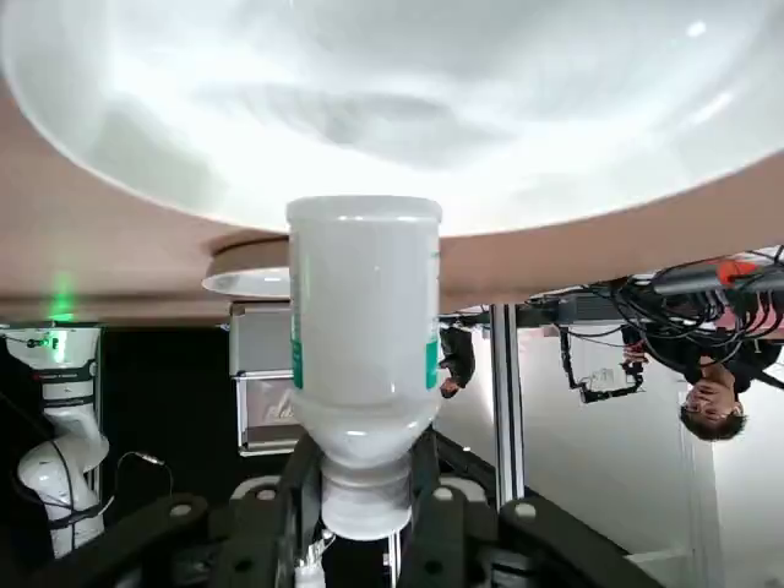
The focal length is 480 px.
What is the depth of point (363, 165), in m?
0.174
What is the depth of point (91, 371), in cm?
124.0
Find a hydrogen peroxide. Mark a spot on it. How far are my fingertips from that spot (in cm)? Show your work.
Where the fingertips would meet: pixel (368, 455), depth: about 15.6 cm
Hydrogen peroxide: pixel (364, 342), depth: about 12.4 cm
Forward = object depth - fingertip depth = 12.4 - 15.6 = -3.2 cm
Right of the fingertips: about 0.1 cm
Down from the fingertips: about -4.0 cm
Total distance = sqrt(forward^2 + right^2 + down^2) = sqrt((-3.2)^2 + 0.1^2 + (-4.0)^2) = 5.1 cm
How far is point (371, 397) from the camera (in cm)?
12.4
